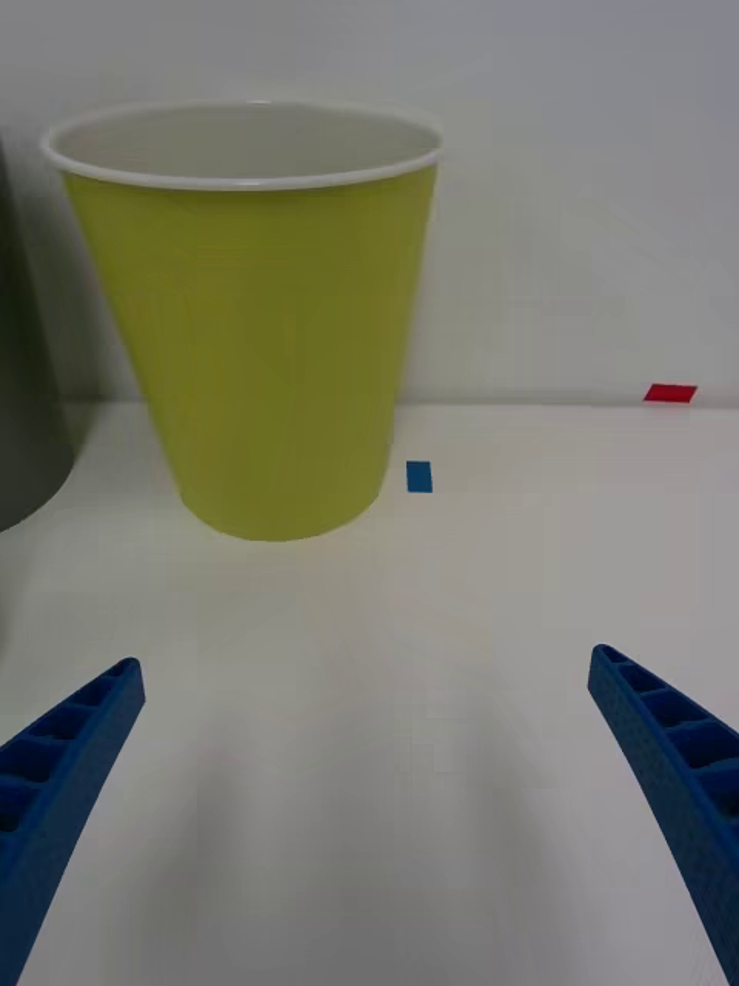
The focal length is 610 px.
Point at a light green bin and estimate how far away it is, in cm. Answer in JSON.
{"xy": [270, 324], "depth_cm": 29.3}
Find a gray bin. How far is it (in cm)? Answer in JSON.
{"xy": [23, 401], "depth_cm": 38.1}
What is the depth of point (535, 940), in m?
0.245
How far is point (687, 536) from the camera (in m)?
0.427
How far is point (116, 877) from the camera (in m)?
0.256
